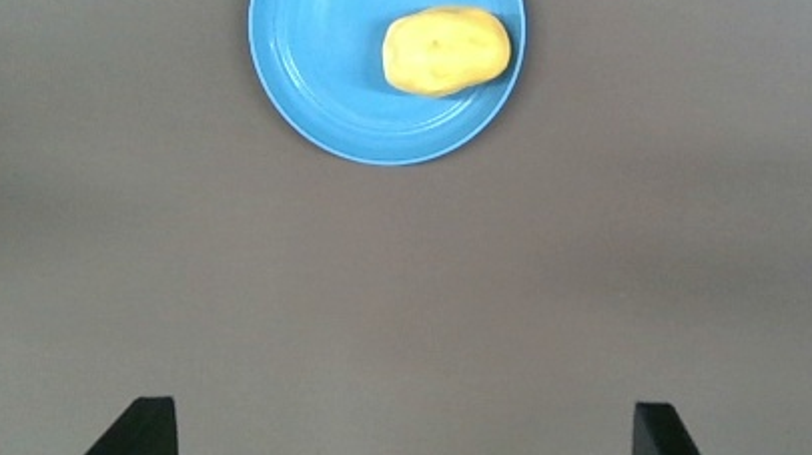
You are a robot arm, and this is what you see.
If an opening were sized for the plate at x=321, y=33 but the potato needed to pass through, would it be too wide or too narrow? Too wide.
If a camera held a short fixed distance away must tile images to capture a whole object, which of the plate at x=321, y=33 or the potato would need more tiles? The plate.
